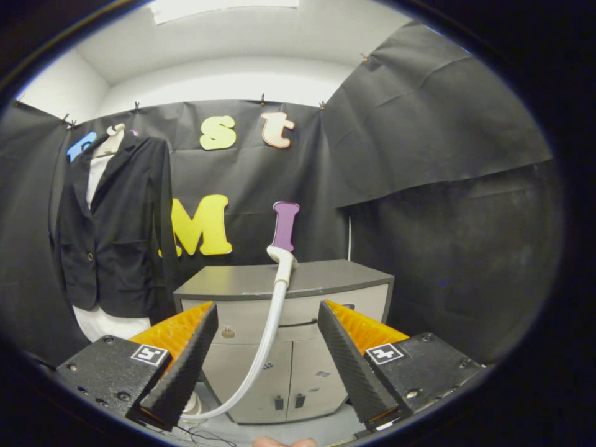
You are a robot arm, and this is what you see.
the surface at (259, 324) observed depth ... 0.388 metres.
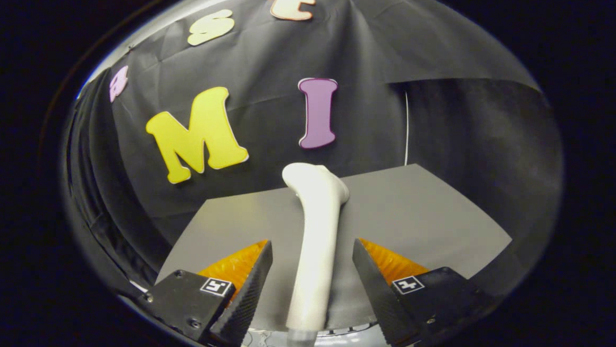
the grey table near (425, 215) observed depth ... 0.184 metres.
